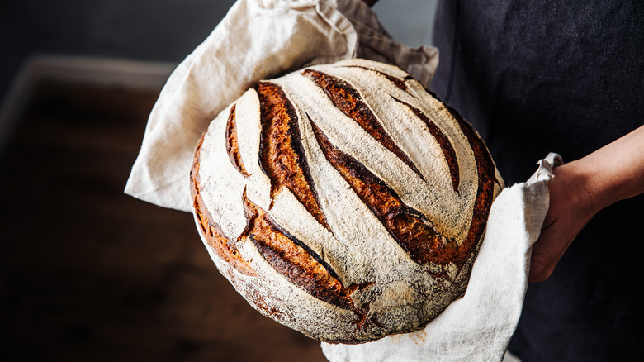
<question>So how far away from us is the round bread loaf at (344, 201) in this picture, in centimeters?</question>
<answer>approximately 55.4 centimeters</answer>
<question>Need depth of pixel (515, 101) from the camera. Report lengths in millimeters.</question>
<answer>approximately 738 millimeters</answer>
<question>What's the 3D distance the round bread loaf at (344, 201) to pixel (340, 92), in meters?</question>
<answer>approximately 0.103 meters</answer>
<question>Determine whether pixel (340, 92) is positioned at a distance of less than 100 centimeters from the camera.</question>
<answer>yes</answer>
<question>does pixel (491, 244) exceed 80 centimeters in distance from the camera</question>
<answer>no</answer>
